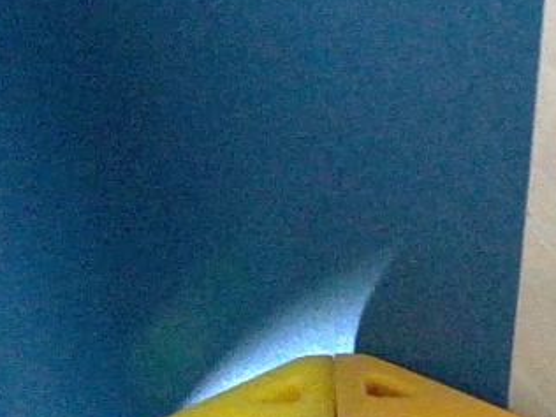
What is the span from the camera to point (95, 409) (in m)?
0.118

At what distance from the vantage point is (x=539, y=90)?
61 millimetres

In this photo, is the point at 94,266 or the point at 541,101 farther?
the point at 94,266

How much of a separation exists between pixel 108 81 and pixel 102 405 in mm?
55

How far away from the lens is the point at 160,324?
0.342ft

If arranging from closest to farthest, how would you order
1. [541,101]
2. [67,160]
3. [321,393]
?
[541,101] < [321,393] < [67,160]

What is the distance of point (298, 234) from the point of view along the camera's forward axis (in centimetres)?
8.5

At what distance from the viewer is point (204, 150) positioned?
8.8 centimetres

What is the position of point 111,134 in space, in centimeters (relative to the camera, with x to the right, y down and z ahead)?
(-2.3, -1.0, 9.6)

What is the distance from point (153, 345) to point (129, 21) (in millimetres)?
48

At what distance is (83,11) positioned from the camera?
9.0 cm

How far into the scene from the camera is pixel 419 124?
69 mm

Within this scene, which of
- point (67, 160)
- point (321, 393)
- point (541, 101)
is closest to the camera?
point (541, 101)

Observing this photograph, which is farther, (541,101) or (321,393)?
(321,393)

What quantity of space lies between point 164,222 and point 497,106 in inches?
1.98

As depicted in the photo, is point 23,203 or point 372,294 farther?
point 23,203

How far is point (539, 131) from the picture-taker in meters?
0.062

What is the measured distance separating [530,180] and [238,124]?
0.116 ft

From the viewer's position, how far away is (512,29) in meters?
0.059

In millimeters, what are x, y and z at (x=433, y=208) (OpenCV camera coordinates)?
(16, 0, 73)

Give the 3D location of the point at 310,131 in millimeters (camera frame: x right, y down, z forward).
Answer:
(4, -9, 78)

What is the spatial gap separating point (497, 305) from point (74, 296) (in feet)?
0.216
